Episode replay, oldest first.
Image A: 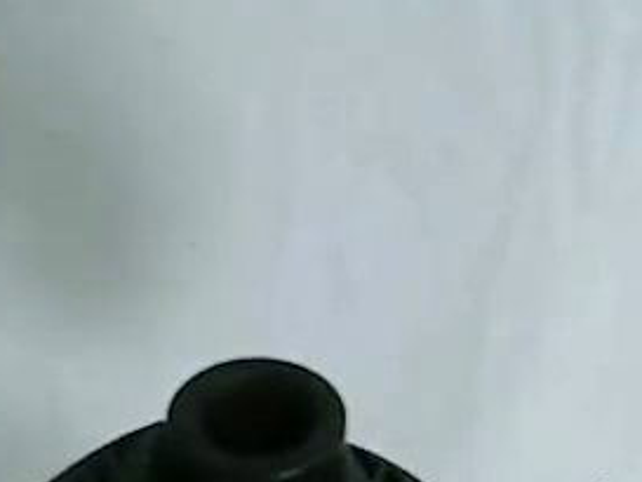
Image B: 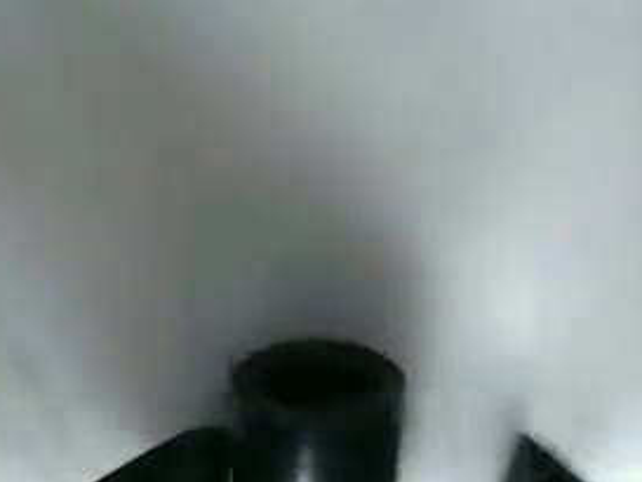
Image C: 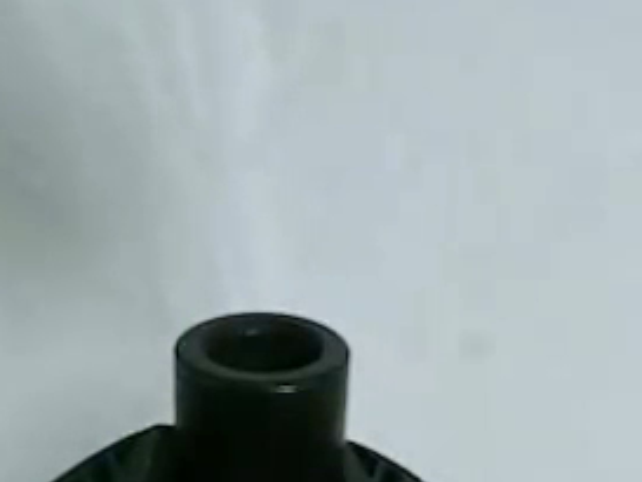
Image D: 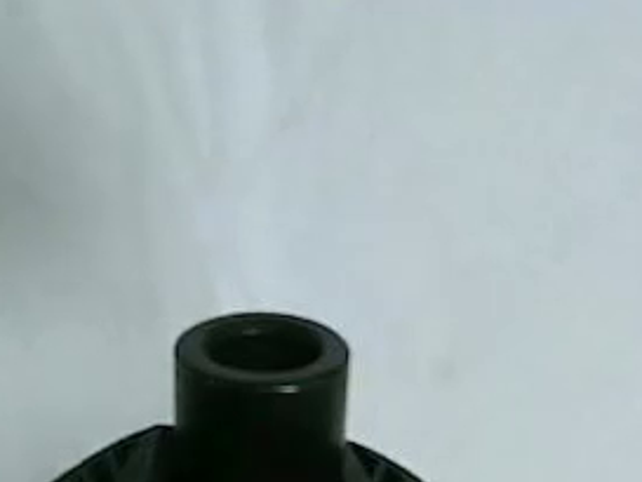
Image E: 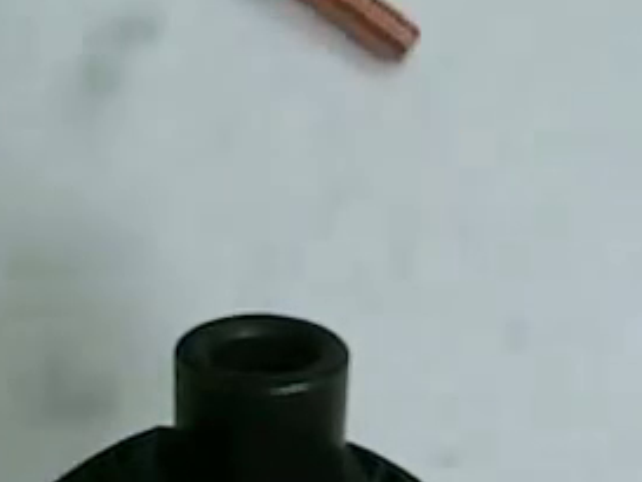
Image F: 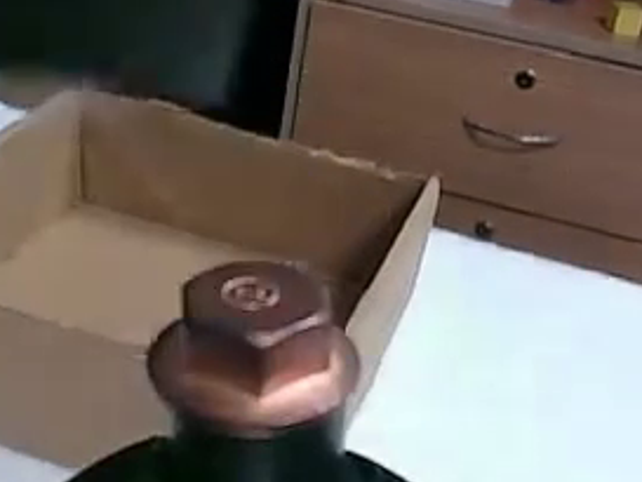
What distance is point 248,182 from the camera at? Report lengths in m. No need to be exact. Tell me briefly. Around 0.43m.
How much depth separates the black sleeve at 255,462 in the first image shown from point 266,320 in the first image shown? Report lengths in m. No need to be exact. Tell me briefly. Just about 0.06m.
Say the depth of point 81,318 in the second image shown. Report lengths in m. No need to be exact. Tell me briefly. Roughly 0.12m from the viewpoint.
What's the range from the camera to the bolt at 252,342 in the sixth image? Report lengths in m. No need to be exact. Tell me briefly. Looks like 0.11m.
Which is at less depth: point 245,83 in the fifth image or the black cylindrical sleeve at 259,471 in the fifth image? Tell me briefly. That's the black cylindrical sleeve at 259,471 in the fifth image.
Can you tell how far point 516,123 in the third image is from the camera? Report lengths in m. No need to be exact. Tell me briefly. Somewhere near 0.18m.
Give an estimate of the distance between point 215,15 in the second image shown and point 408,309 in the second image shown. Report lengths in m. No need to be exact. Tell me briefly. Straight line: 0.04m.
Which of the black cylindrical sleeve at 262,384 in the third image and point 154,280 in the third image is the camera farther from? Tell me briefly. Point 154,280 in the third image, I'd say.
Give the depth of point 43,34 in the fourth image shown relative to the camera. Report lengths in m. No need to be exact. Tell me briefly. I'd say 0.18m.
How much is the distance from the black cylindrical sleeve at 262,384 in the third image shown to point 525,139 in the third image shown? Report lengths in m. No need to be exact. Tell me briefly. 0.08m or so.
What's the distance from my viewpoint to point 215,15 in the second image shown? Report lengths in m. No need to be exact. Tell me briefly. 0.11m.
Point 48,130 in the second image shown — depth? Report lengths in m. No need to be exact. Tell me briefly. Depth: 0.11m.
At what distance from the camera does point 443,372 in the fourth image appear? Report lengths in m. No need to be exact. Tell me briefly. 0.19m, roughly.
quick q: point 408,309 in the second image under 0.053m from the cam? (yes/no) No.
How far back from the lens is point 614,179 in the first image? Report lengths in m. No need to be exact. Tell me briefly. 0.17m or so.
